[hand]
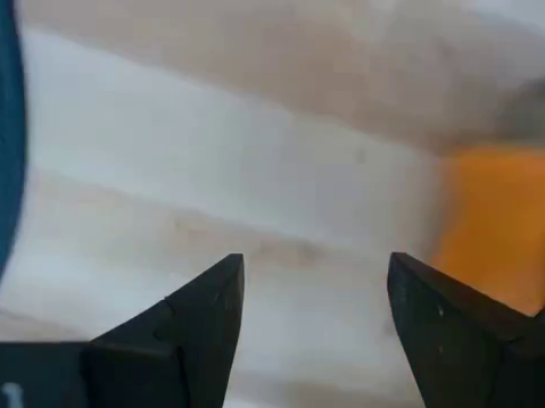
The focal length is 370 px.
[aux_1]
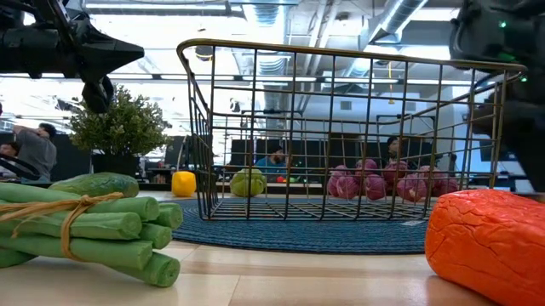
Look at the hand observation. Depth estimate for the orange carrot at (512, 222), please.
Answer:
Looking through the camera, the orange carrot at (512, 222) is about 12.2 centimetres away.
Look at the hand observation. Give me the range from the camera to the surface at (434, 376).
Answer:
The depth of the surface at (434, 376) is 7.9 centimetres.
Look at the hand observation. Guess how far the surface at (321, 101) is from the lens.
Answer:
From where the picture was taken, the surface at (321, 101) is about 11.7 centimetres away.
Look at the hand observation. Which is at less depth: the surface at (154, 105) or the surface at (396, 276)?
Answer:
Out of the surface at (154, 105) and the surface at (396, 276), closest to the camera is the surface at (396, 276).
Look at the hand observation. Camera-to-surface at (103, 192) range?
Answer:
The camera depth at the surface at (103, 192) is 13.4 centimetres.
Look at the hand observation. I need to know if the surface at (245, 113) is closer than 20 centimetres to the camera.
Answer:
Yes.
